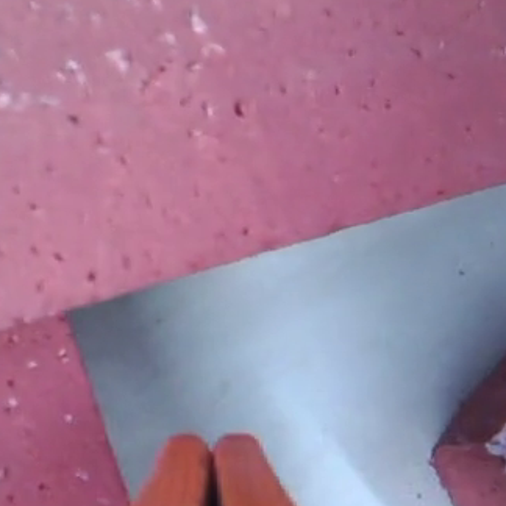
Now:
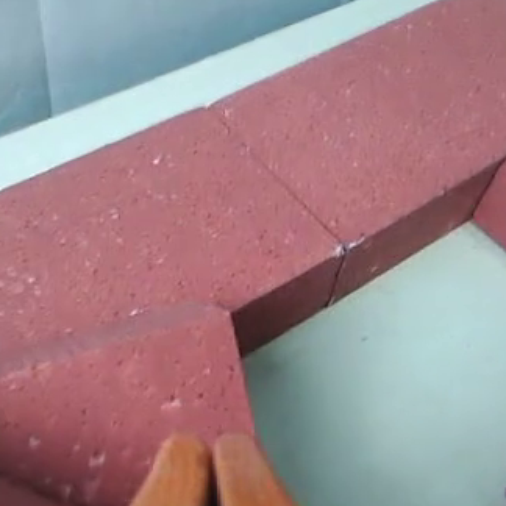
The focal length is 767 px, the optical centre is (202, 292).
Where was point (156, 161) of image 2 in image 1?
out of view
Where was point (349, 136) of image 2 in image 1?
out of view
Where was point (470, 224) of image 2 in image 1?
out of view
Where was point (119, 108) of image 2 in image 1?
out of view
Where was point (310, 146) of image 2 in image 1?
out of view
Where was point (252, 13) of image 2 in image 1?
out of view
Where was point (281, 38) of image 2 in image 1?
out of view
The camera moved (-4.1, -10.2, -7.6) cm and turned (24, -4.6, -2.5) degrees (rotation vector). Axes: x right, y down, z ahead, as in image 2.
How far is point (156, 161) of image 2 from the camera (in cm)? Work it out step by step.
In image 1: out of view, so can't triangulate
Depth ≈ 38.3 cm
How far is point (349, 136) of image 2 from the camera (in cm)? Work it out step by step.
In image 1: out of view, so can't triangulate
Depth ≈ 40.8 cm
